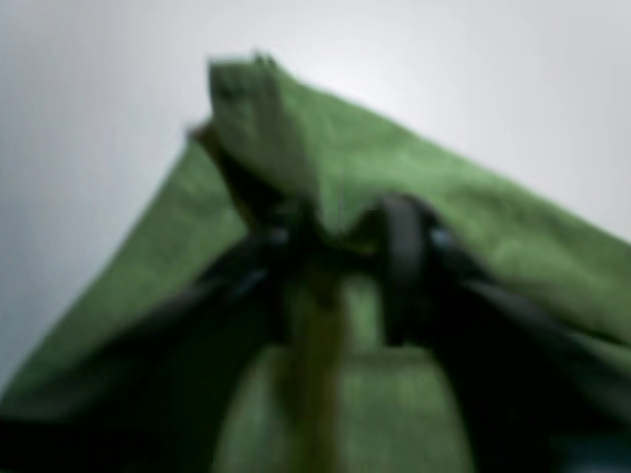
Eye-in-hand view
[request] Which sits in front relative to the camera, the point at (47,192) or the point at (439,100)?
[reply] point at (47,192)
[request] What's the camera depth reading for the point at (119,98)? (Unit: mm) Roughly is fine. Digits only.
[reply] 162
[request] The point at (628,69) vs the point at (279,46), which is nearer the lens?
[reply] point at (279,46)
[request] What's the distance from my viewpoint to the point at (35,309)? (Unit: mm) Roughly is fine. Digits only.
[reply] 149
